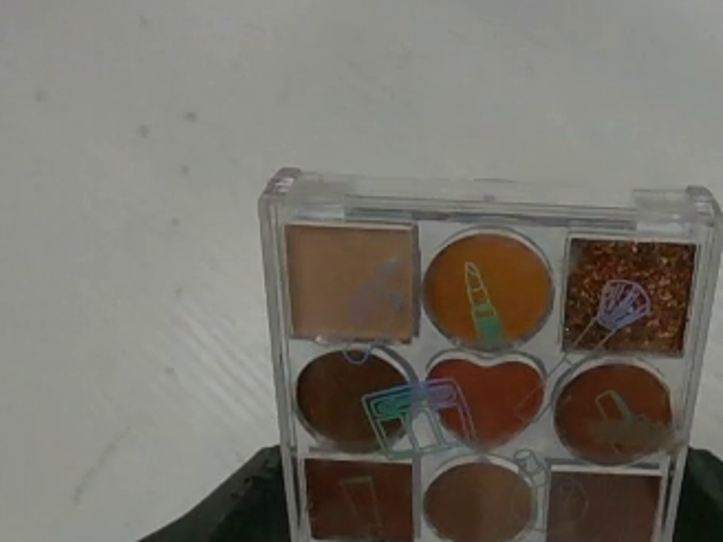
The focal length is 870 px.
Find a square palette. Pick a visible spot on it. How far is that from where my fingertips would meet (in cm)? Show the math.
Where the fingertips would meet: at (481, 474), depth ≈ 14.9 cm
Square palette: at (488, 382), depth ≈ 13.4 cm
Ahead = object depth - fingertip depth = 13.4 - 14.9 = -1.5 cm
Right of the fingertips ≈ 0.1 cm
Down from the fingertips ≈ -1.7 cm
Total distance = sqrt(ahead^2 + right^2 + down^2) = sqrt((-1.5)^2 + 0.1^2 + (-1.7)^2) = 2.3 cm
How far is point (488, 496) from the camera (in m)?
0.145
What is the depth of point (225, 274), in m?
0.254
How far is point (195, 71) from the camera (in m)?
0.259
